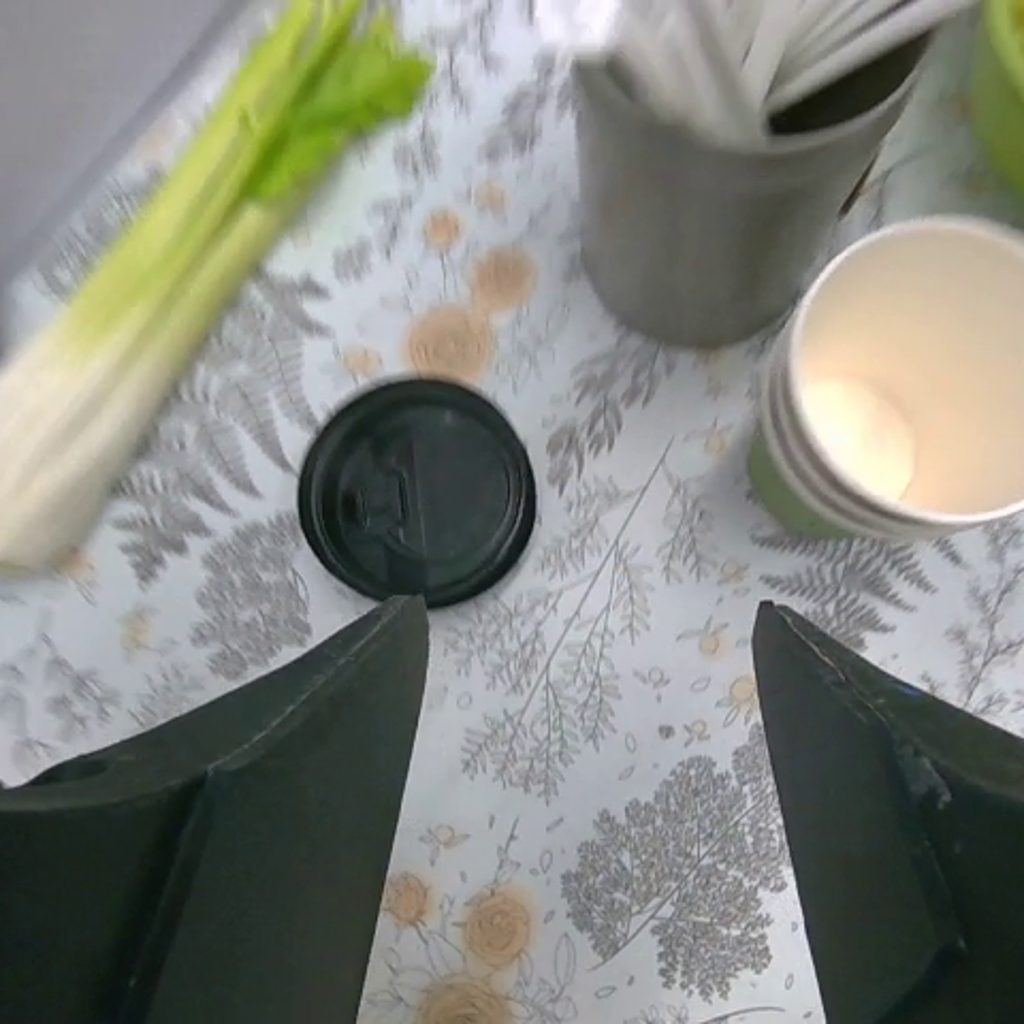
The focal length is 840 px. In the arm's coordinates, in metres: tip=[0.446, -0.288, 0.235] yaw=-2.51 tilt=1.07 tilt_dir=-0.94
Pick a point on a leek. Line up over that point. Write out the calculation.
Leek: pixel (43, 438)
Where the gripper would land: (590, 656)
Error right in the image ≈ -0.224 m
Error up in the image ≈ 0.085 m
Image right, in the arm's axes = (cos(yaw), sin(yaw)) = (cos(-2.51), sin(-2.51)) = (-0.807, -0.590)
Image up, in the arm's axes = (-sin(yaw), cos(yaw)) = (0.590, -0.807)
Move = error right × image right + error up × image up = -0.224 × (-0.807, -0.590) + 0.085 × (0.590, -0.807) = (0.231, 0.064) m
Target = tip + move = (0.446, -0.288) + (0.231, 0.064) = (0.677, -0.224) m
Length of the move = √(0.231² + 0.064²) = 0.240 m
Lined up before moving (within 0.02 m)? 0.240 ≥ 0.02, so no
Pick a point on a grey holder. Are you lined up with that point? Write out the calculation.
Grey holder: pixel (702, 233)
Where the gripper would land: (590, 656)
Error right in the image ≈ 0.036 m
Error up in the image ≈ 0.137 m
Image right, in the arm's axes = (cos(yaw), sin(yaw)) = (cos(-2.51), sin(-2.51)) = (-0.807, -0.590)
Image up, in the arm's axes = (-sin(yaw), cos(yaw)) = (0.590, -0.807)
Move = error right × image right + error up × image up = 0.036 × (-0.807, -0.590) + 0.137 × (0.590, -0.807) = (0.052, -0.132) m
Target = tip + move = (0.446, -0.288) + (0.052, -0.132) = (0.498, -0.420) m
Length of the move = √(0.052² + (-0.132)²) = 0.142 m
Lined up (within 0.02 m)? 0.142 ≥ 0.02, so no
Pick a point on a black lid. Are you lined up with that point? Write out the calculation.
Black lid: pixel (417, 496)
Where the gripper would land: (590, 656)
Error right in the image ≈ -0.071 m
Error up in the image ≈ 0.063 m
Image right, in the arm's axes = (cos(yaw), sin(yaw)) = (cos(-2.51), sin(-2.51)) = (-0.807, -0.590)
Image up, in the arm's axes = (-sin(yaw), cos(yaw)) = (0.590, -0.807)
Move = error right × image right + error up × image up = -0.071 × (-0.807, -0.590) + 0.063 × (0.590, -0.807) = (0.094, -0.009) m
Target = tip + move = (0.446, -0.288) + (0.094, -0.009) = (0.540, -0.297) m
Length of the move = √(0.094² + (-0.009)²) = 0.094 m
Lined up (within 0.02 m)? 0.094 ≥ 0.02, so no
